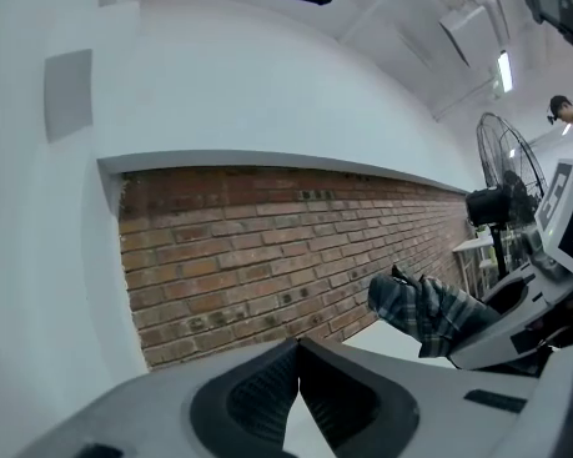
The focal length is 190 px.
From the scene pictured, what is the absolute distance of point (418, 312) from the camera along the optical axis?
0.14 meters

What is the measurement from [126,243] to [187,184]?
292 millimetres

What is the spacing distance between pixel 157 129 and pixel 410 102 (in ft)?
9.13

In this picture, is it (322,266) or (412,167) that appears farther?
(412,167)

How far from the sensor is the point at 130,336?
404 mm

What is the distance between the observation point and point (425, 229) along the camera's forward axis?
4.396 ft

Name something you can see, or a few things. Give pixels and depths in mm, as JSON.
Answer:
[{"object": "umbrella", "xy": [428, 308], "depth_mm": 131}]

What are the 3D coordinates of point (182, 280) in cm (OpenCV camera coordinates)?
(-33.1, 15.7, 54.6)

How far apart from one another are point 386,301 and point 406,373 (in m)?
0.13

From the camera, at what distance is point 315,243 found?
2.645ft

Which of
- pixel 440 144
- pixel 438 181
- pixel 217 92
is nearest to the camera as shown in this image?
pixel 217 92

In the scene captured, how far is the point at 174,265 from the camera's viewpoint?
1.800 ft

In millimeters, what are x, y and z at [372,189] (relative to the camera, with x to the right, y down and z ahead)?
(544, -263, 1128)

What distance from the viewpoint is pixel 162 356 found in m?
0.44

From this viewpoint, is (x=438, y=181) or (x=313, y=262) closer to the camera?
(x=313, y=262)

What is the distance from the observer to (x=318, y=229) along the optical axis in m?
0.84

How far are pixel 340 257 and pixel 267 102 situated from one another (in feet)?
2.48

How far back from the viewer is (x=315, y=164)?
818mm
